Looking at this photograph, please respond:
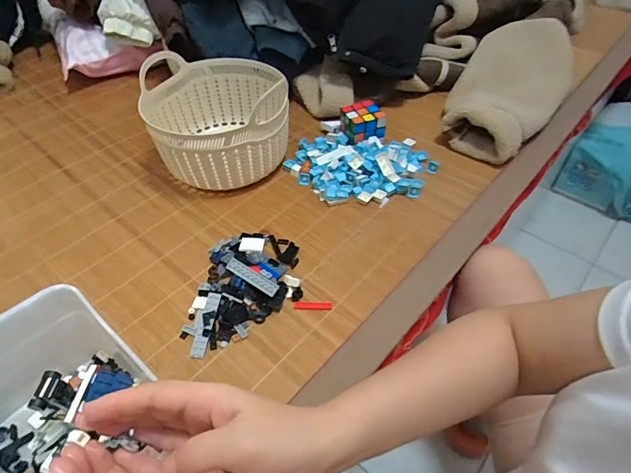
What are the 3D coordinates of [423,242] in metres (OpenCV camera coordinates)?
(0.154, 0.009, 0.590)

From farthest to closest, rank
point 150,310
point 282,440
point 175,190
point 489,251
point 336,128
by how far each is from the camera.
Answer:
point 336,128, point 175,190, point 489,251, point 150,310, point 282,440

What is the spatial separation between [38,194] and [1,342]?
0.363 metres

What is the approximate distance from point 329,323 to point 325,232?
14.8 cm

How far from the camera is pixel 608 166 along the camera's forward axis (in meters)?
1.239

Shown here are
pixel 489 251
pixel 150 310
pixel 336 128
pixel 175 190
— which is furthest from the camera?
pixel 336 128

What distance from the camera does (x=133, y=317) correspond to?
0.508 metres

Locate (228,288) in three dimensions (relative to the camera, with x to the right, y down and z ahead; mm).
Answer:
(-111, 66, 528)

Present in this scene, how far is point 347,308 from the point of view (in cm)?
51.8

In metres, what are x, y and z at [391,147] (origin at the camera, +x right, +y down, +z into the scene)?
(0.128, -0.151, 0.703)

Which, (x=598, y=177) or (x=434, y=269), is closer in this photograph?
(x=434, y=269)

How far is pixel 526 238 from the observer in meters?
1.216

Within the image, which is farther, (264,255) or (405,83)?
(405,83)

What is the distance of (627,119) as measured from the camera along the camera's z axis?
51.56 inches

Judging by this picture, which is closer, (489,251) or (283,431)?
(283,431)

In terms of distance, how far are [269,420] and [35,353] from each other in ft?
0.992

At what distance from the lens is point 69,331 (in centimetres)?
43.4

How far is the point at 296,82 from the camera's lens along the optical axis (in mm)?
820

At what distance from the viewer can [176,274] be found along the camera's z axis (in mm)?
557

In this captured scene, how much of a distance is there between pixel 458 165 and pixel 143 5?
0.679 m

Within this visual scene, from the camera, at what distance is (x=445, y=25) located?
88.5 centimetres

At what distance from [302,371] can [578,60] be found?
3.148 feet

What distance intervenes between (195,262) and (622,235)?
127.4 centimetres
